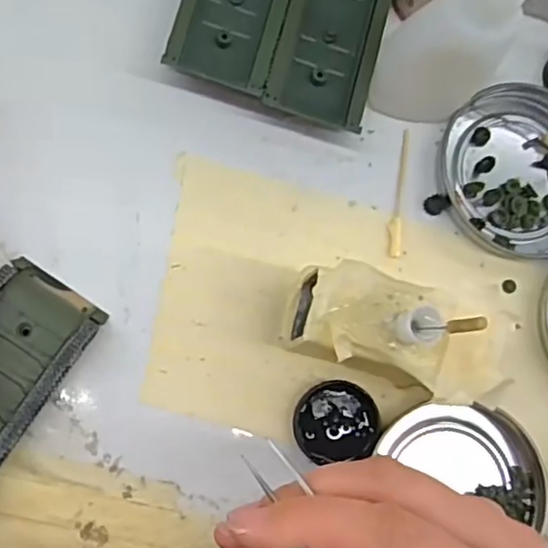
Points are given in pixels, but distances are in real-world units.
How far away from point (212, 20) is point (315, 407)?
17.1 cm

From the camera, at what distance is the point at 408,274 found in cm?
29.2

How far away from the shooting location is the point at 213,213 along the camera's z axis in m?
0.277

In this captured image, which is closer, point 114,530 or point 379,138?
point 114,530

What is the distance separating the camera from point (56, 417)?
246 millimetres

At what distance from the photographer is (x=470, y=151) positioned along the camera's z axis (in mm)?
312

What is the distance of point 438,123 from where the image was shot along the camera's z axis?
30.8cm

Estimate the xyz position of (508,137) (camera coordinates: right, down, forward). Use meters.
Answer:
(0.108, -0.062, 0.318)

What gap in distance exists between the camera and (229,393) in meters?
0.262

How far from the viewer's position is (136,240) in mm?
267

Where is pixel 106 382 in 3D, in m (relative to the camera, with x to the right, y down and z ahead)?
(-0.068, 0.044, 0.253)

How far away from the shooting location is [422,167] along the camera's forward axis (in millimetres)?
306

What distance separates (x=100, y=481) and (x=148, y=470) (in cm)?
1.9

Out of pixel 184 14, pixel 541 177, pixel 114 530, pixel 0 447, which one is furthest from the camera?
pixel 541 177

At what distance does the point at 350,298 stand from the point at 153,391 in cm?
8.7

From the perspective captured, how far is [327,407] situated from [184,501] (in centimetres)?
7.1

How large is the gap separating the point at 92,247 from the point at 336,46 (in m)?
0.139

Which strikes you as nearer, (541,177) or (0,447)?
(0,447)

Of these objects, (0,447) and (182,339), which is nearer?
(0,447)

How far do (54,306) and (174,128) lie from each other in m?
0.094

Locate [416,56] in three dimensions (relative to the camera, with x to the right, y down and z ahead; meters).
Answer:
(0.056, -0.086, 0.272)

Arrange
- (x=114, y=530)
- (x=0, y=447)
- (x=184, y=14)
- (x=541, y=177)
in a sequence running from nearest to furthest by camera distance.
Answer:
1. (x=0, y=447)
2. (x=114, y=530)
3. (x=184, y=14)
4. (x=541, y=177)

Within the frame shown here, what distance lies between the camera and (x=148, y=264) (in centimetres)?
26.6
